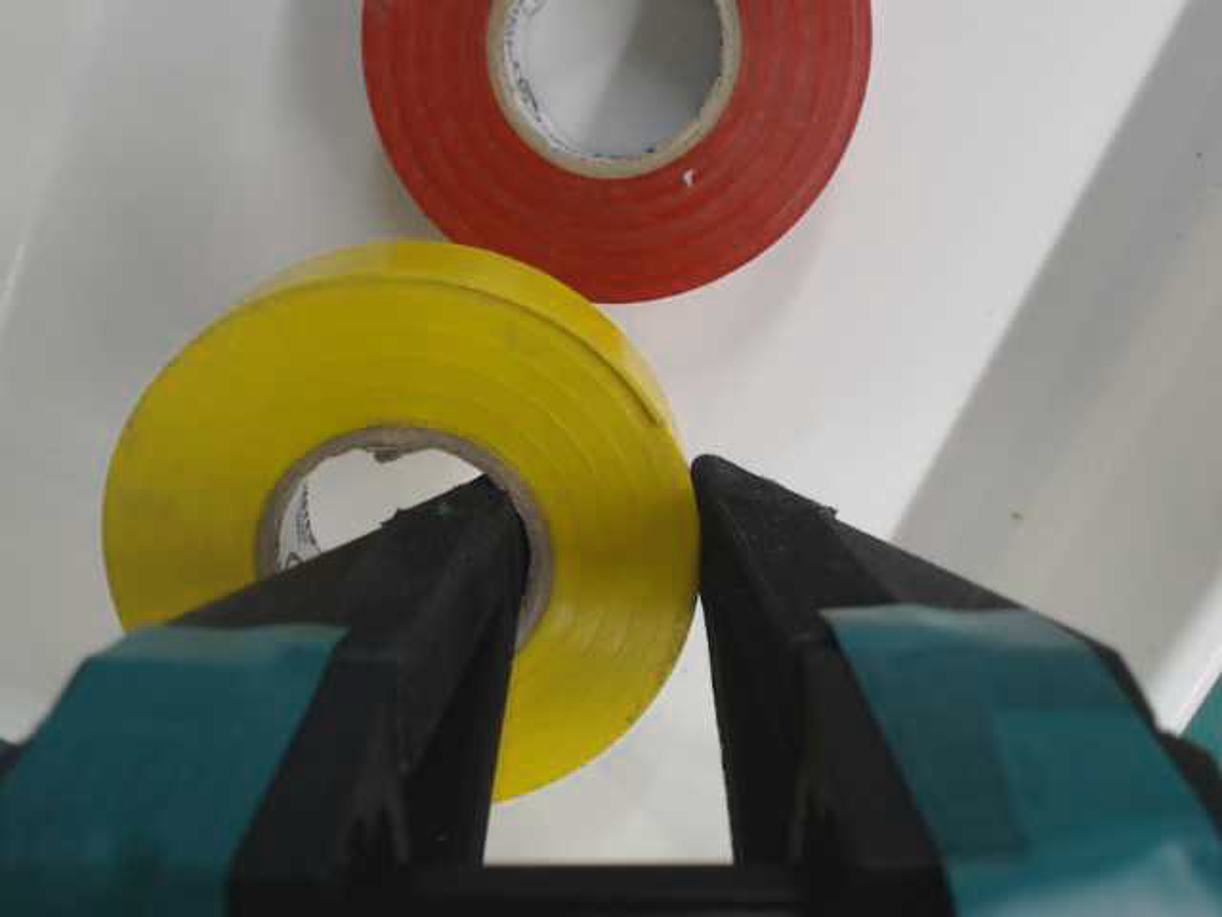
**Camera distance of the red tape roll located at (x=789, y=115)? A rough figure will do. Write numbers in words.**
seven inches

